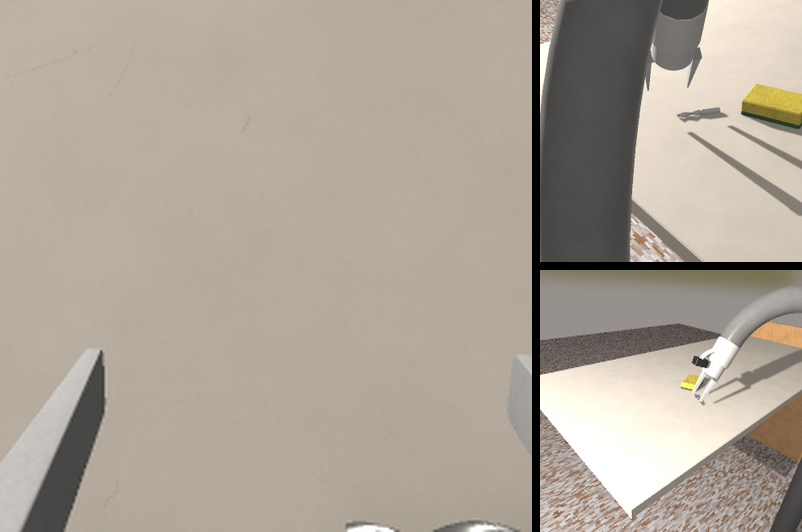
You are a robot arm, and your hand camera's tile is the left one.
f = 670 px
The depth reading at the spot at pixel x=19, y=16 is 15.7 cm.
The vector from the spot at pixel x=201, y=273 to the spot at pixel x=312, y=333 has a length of 2.8 cm.
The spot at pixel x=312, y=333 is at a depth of 15.0 cm.
